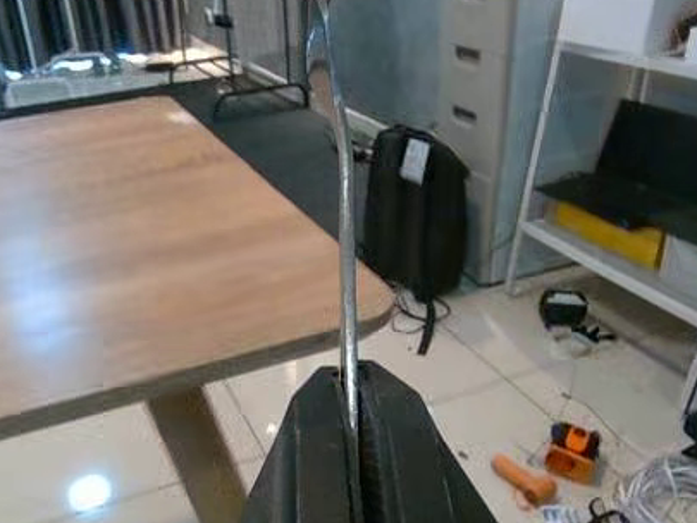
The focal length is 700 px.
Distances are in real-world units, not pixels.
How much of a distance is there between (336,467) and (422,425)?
0.54 inches

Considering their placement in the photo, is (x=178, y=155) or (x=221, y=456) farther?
(x=178, y=155)

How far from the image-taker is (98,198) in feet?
1.884

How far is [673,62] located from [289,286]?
1.119 metres

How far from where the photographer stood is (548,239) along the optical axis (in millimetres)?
1607

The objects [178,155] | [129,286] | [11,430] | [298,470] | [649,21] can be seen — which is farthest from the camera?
[649,21]

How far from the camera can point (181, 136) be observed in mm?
753

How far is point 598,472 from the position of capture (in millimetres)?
1208

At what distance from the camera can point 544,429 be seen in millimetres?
1308

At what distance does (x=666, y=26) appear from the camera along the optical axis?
134.9 cm

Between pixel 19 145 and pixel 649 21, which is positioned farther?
pixel 649 21

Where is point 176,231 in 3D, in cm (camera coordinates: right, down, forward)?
(-12.8, -2.3, 50.8)

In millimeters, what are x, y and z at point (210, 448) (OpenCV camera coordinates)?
(-99, 135, 489)

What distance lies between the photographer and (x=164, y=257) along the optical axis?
1.541ft

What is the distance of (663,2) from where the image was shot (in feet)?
4.345

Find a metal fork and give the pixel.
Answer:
(327, 114)

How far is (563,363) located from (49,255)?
122.6cm

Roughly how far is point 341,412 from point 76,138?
0.768 m
